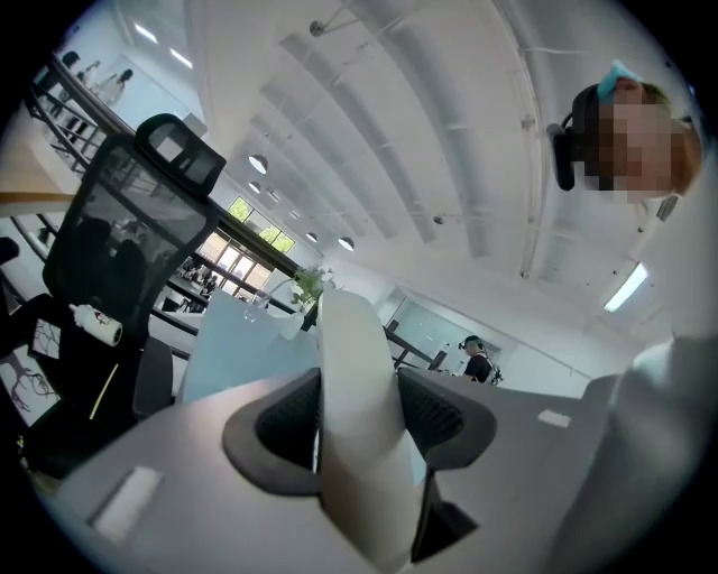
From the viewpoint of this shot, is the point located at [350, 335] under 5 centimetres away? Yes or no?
no

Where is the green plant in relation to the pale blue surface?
The green plant is at the far end of the pale blue surface.

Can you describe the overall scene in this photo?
A wide-angle camera looks out over a gripper into a bright indoor space with a high white ceiling and hanging lamps. There is a black mesh office chair on the left, a table with a plant in the middle, and several people around the room. One person near the camera at the upper right has a pixelated face.

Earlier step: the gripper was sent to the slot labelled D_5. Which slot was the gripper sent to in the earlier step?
The gripper was sent to slot D_5.

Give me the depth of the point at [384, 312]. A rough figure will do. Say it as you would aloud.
four hundred ninety centimetres

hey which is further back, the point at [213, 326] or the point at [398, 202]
the point at [398, 202]

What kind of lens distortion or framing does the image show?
Fisheye distortion with dark, rounded corners

